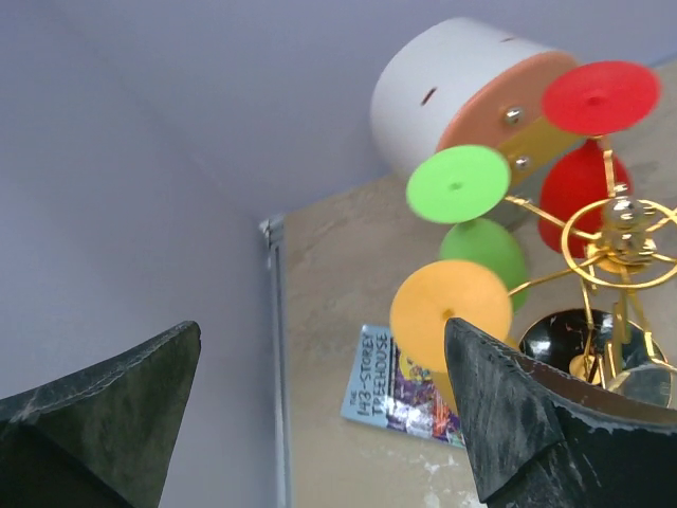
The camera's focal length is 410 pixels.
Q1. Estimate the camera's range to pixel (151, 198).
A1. Estimated at 569 mm.

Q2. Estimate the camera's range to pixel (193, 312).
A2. Estimated at 570 mm.

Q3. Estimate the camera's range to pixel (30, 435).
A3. Estimated at 66 mm.

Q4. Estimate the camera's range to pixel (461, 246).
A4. Estimated at 357 mm.

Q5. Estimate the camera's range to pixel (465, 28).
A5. Estimated at 508 mm.

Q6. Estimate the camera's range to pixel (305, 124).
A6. Estimated at 696 mm.

